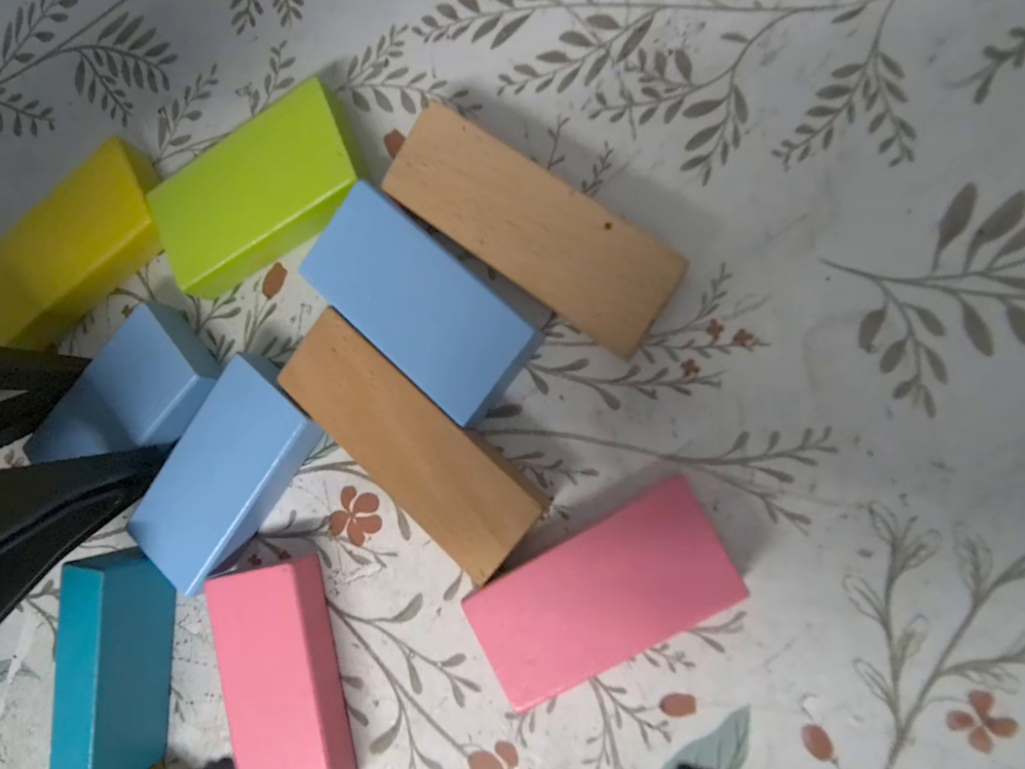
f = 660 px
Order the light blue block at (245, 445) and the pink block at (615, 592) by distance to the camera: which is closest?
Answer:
the pink block
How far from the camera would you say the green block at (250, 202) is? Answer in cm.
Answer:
18.0 centimeters
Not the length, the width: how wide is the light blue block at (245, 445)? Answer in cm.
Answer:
3.1 centimeters
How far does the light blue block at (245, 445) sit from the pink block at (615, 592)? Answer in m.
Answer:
0.104 meters
